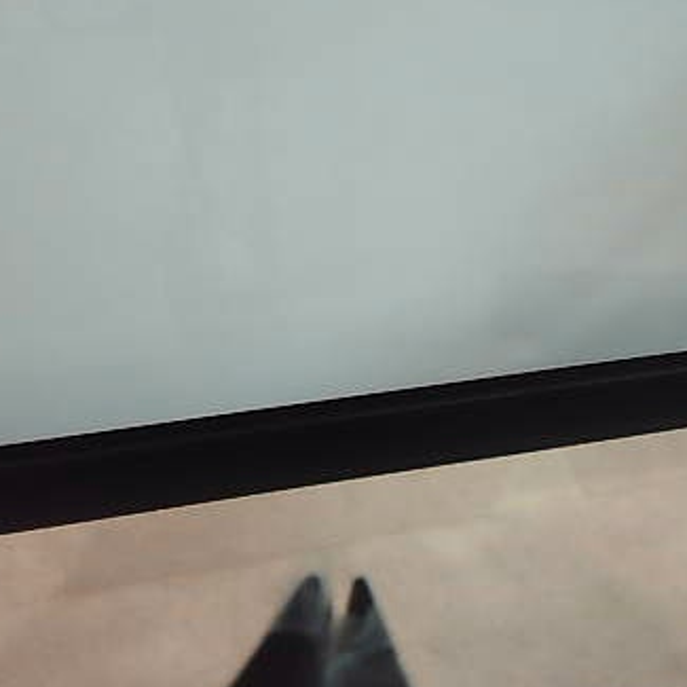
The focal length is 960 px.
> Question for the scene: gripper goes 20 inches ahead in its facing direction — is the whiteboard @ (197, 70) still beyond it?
No
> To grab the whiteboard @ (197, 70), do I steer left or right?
Left
